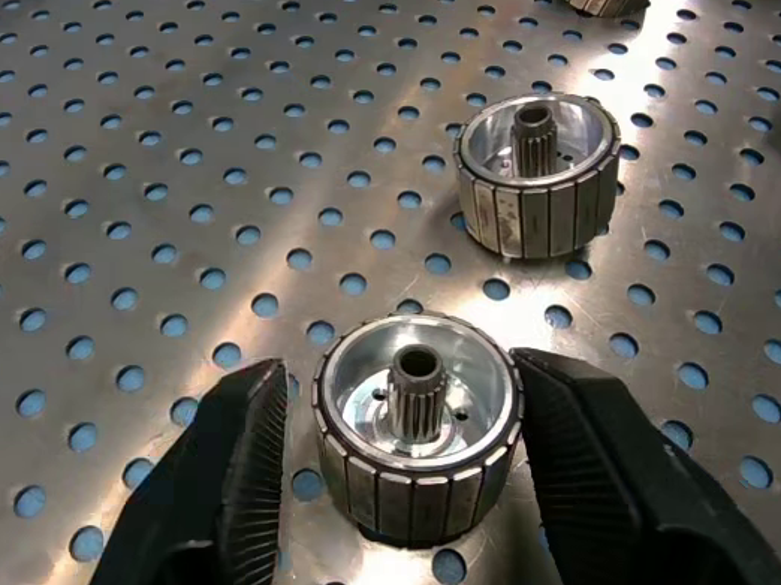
sensor-to-metal roller distance ... 10 cm
the metal roller aperture needed ... 3 cm
